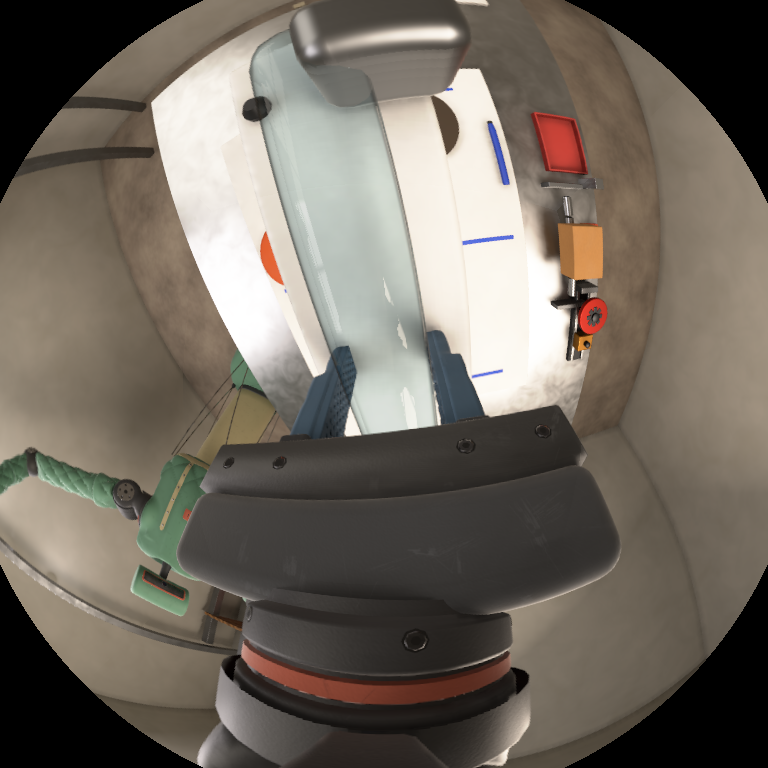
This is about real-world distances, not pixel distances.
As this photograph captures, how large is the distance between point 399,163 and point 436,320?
0.087 m

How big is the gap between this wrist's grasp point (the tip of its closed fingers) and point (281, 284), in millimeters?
501

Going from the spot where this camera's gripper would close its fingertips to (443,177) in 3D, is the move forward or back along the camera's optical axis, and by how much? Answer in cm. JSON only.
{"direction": "back", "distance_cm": 6.0}

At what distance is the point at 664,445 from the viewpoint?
115.9 cm

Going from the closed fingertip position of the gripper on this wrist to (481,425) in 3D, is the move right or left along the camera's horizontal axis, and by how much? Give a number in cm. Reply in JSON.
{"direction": "right", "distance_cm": 2.2}

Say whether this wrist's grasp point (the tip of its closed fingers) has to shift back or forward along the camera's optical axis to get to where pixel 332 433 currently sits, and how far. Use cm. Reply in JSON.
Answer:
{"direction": "back", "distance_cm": 5.0}

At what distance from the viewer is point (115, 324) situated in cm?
105.2

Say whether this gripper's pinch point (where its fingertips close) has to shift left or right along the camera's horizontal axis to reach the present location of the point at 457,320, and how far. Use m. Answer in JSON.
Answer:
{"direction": "right", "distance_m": 0.038}

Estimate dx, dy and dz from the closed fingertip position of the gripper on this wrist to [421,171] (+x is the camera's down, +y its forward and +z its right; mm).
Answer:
(-82, -61, 14)

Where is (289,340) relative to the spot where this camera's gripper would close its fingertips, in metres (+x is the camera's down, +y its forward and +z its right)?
(-0.097, 0.493, -0.256)

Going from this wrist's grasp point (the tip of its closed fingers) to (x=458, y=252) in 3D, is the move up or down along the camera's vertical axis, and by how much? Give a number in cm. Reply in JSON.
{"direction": "up", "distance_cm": 4.8}

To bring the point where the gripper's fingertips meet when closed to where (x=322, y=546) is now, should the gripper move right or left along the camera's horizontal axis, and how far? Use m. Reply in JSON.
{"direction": "left", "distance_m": 0.016}

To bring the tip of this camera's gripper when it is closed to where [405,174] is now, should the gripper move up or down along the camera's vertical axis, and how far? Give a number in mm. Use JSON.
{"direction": "up", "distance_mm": 80}

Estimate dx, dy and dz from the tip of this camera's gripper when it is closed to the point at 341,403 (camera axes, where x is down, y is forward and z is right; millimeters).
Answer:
(28, -33, -23)

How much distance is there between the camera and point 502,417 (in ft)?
0.205

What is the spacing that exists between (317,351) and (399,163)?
0.116m

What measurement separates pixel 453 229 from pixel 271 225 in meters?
0.093

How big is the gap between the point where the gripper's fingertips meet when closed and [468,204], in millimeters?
473

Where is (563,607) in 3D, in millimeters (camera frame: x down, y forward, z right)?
(1545, 958, 1241)

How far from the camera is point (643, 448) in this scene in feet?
4.765
